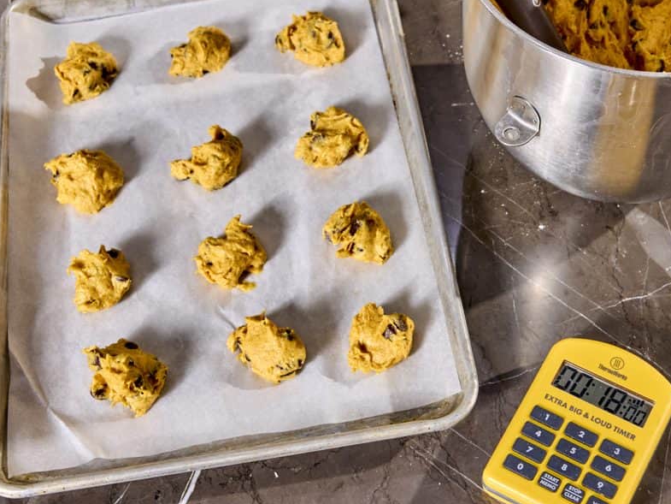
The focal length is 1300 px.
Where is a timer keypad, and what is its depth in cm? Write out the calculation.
Position in the image: (567, 465)
Opposite edges: (520, 436), (617, 487)
Size in the image = √((617 - 520)² + (487 - 436)²) = 110 px
Actual size ≈ 7.2 cm
Distance from the camera = focal length · actual size / size in the image = 1300 · 7.2 / 110 = 85.1 cm
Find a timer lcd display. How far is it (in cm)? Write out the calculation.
Position in the image: (603, 394)
Opposite edges: (557, 374), (647, 416)
Size in the image = √((647 - 557)² + (416 - 374)²) = 99 px
Actual size ≈ 6.7 cm
Distance from the camera = focal length · actual size / size in the image = 1300 · 6.7 / 99 = 88.0 cm
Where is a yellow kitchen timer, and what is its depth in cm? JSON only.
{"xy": [581, 439], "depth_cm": 85.5}
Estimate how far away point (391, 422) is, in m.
0.91
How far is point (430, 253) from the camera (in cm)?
97.3
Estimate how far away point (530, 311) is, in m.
0.94
